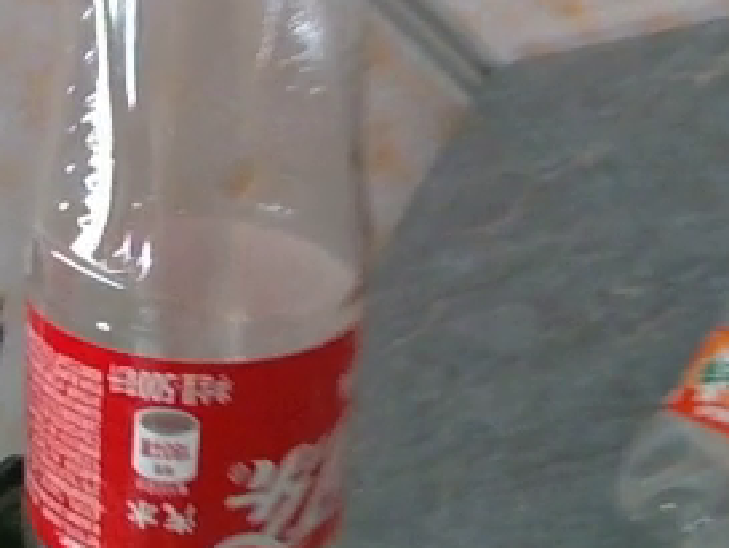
- What distance is the point at (335, 298) from the camera at?
A: 17 cm B: 35 cm
- A
- What distance is the point at (647, 493) from the camera at?
A: 44 cm B: 23 cm C: 82 cm D: 13 cm
- A
- What distance is the point at (57, 442) from the camera at?
A: 18 cm B: 13 cm C: 9 cm D: 25 cm
- A
